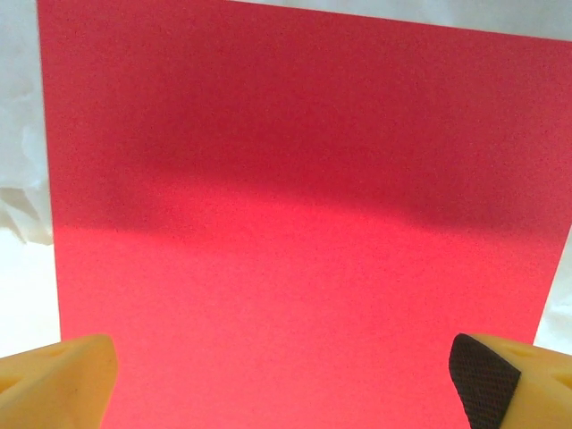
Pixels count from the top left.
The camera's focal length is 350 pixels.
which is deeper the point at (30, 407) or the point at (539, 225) The point at (539, 225).
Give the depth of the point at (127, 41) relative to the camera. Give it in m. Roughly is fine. 0.11 metres.
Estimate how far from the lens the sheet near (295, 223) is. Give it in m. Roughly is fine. 0.13 metres.
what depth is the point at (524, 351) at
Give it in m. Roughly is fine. 0.08 metres.
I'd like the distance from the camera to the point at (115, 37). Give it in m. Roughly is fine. 0.11 metres.
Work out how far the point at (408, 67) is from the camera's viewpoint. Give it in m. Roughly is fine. 0.11 metres.
